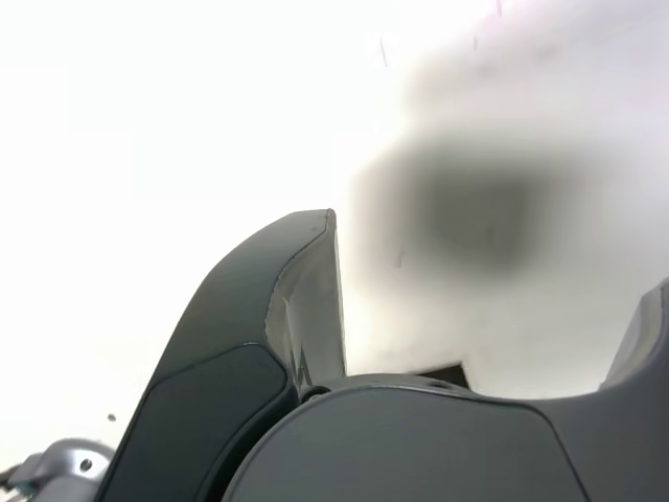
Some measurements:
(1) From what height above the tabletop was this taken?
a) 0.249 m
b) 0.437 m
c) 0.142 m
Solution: a
